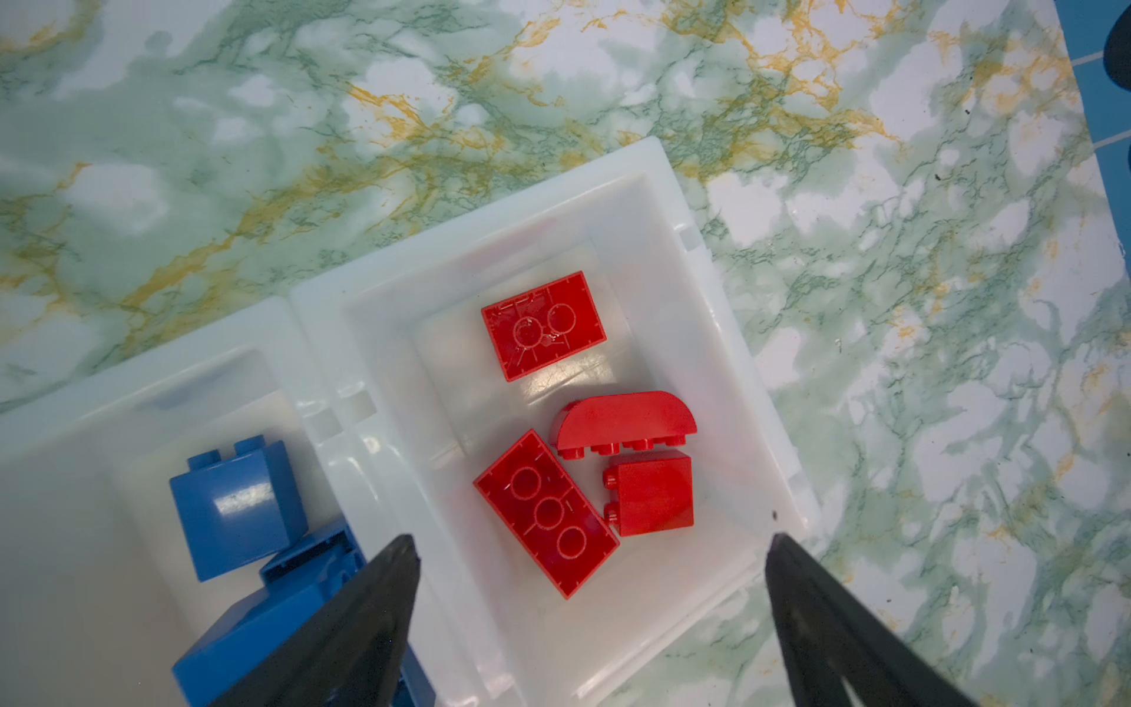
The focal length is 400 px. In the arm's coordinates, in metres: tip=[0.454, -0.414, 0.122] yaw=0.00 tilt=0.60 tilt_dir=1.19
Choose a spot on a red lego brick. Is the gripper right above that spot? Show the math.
Red lego brick: at (528, 487)
Where the gripper would land: (538, 471)
Gap right in the picture ≈ -0.005 m
Gap up in the picture ≈ -0.006 m
Picture right, in the arm's axes = (cos(yaw), sin(yaw)) = (cos(0.00), sin(0.00)) = (1.000, 0.000)
Picture up, in the arm's axes = (-sin(yaw), cos(yaw)) = (0.000, 1.000)
Move = gap right × picture right + gap up × picture up = -0.005 × (1.000, 0.000) + (-0.006) × (0.000, 1.000) = (-0.005, -0.006) m
Target = tip + move = (0.454, -0.414) + (-0.005, -0.006) = (0.449, -0.420) m
Distance to move = √((-0.005)² + (-0.006)²) = 0.008 m
Lined up (within 0.02 m)? 0.008 < 0.02, so yes
